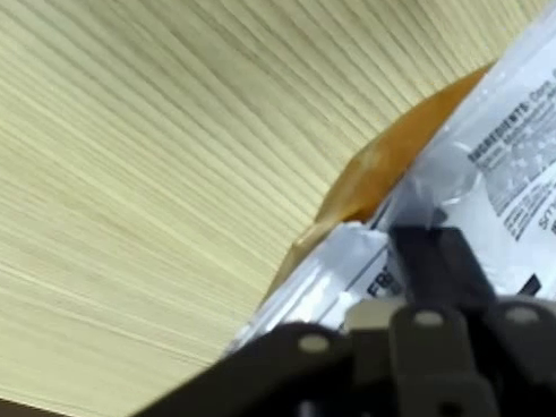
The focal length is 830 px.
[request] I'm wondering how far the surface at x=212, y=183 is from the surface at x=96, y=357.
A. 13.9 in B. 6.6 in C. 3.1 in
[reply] B.
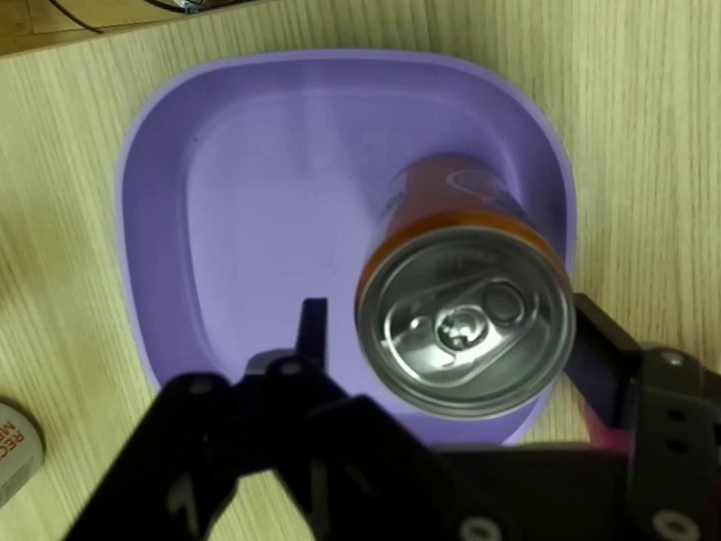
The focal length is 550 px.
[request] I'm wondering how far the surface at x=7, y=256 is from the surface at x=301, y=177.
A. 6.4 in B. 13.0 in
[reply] A.
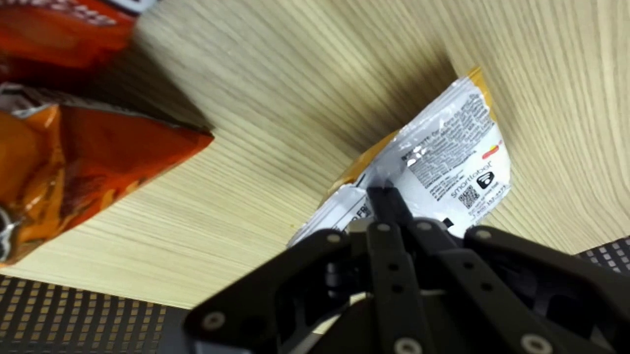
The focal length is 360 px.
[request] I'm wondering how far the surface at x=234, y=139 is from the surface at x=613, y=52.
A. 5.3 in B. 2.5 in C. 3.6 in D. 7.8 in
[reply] D.
